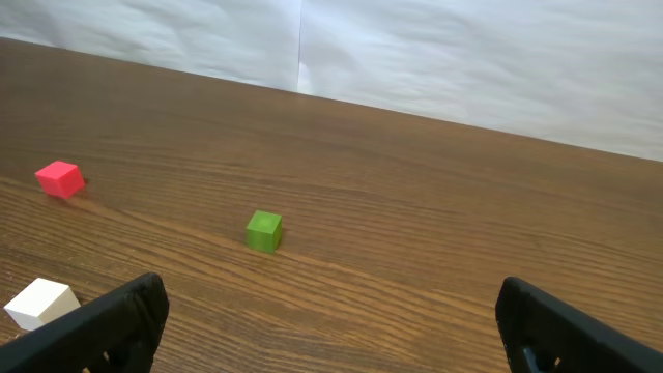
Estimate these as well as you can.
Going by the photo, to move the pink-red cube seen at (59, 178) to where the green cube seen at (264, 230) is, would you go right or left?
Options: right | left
right
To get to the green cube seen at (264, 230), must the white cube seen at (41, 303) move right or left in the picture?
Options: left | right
right
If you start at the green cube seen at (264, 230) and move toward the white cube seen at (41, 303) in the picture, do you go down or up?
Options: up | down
down
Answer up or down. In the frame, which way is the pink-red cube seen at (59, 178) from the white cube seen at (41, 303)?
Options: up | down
up
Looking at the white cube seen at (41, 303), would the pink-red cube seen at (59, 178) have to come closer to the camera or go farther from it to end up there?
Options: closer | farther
closer
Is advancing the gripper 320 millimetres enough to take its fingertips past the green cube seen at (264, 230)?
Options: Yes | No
Yes
